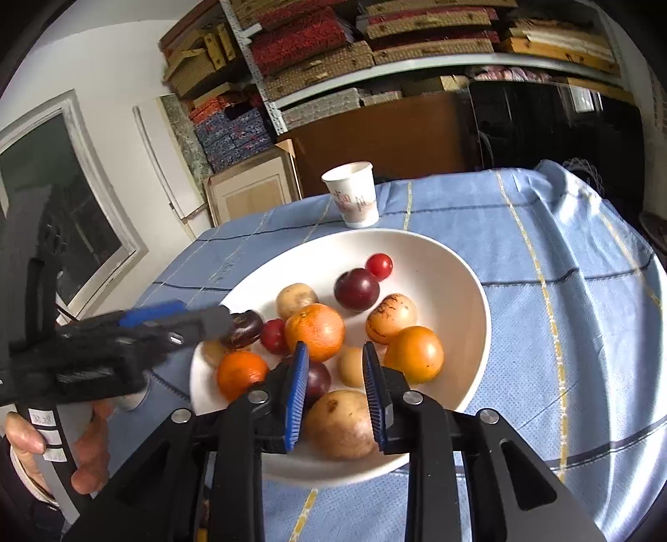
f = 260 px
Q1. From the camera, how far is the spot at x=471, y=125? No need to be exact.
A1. 81 cm

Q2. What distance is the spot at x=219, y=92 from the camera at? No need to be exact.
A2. 113 cm

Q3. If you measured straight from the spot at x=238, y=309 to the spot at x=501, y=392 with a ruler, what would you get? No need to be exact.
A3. 26 cm

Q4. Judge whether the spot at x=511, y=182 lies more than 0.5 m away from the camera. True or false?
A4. false

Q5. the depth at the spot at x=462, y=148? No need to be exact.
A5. 89 cm

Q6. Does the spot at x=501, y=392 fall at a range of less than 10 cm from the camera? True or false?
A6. false

